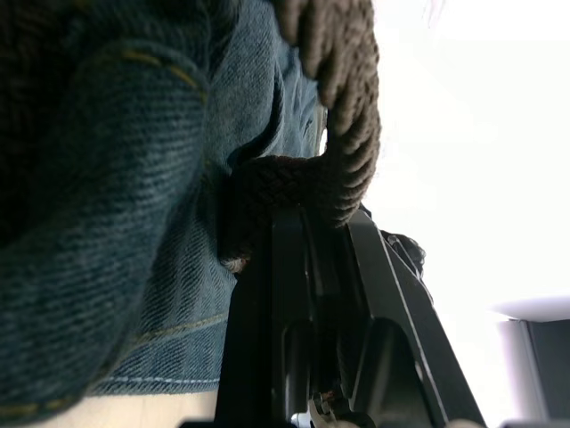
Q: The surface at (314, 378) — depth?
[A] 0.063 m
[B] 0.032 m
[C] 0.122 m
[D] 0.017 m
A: A
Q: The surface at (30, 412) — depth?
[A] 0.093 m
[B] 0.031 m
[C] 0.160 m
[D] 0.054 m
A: D
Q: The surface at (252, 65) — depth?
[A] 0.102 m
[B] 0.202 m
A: A
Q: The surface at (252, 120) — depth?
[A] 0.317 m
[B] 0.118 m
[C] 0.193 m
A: B
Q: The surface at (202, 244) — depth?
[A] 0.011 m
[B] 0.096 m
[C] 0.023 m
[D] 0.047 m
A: B
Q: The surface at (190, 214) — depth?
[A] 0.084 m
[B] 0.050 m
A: A
